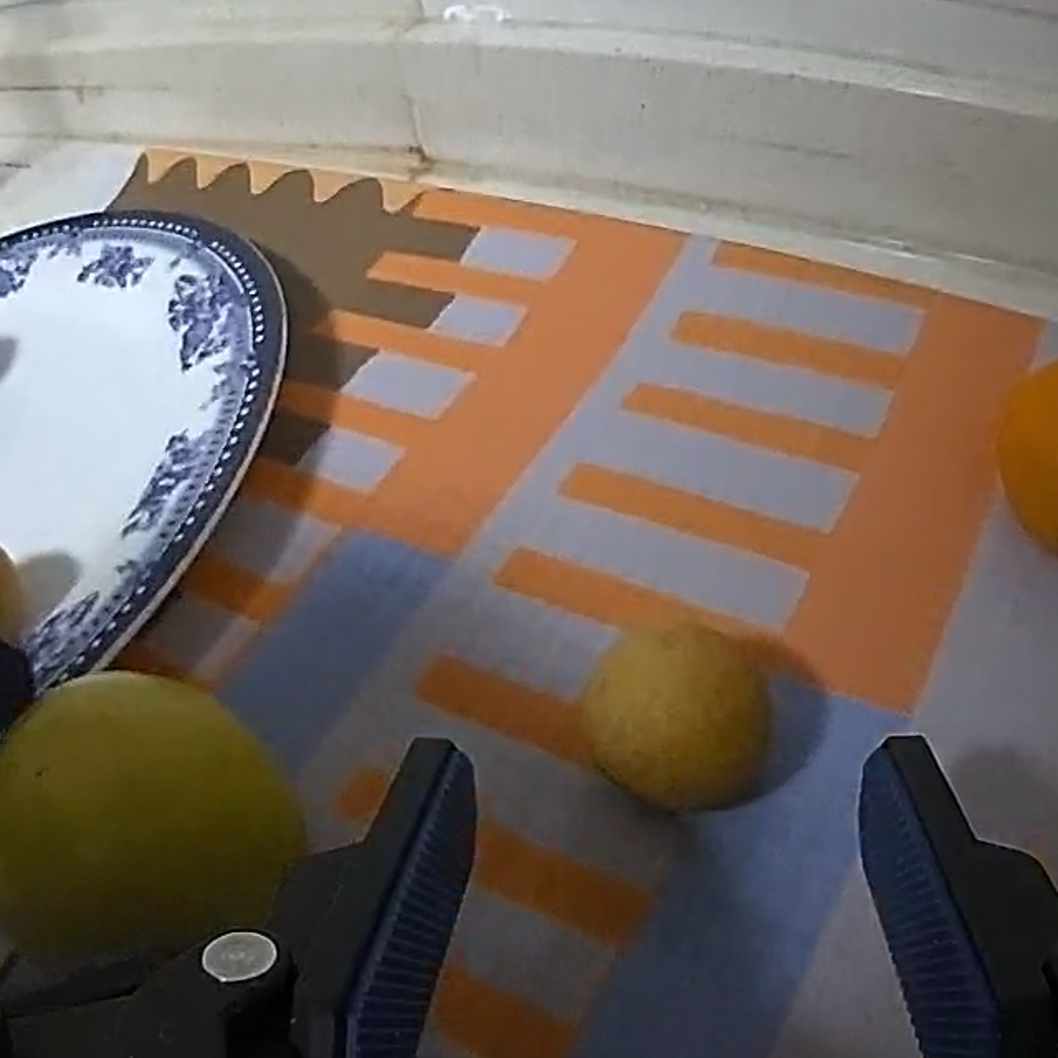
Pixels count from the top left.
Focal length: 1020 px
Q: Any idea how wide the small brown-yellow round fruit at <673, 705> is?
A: The small brown-yellow round fruit at <673, 705>: about 2.7 cm.
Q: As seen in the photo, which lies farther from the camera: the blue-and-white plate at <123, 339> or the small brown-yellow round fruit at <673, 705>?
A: Looks like the blue-and-white plate.
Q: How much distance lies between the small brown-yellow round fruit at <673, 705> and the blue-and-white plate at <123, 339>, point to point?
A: Best guess: 19.0 cm.
